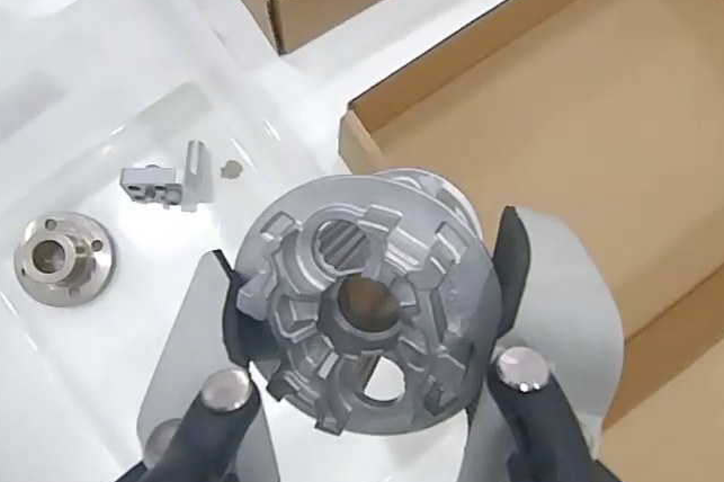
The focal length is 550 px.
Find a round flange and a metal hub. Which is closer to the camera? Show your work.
Round flange: at (63, 255), depth ≈ 30.5 cm
Metal hub: at (364, 271), depth ≈ 10.9 cm
Comparison: 10.9 < 30.5
Closer: metal hub
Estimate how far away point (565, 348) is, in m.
0.093
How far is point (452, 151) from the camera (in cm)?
33.9
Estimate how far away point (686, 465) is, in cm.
26.4
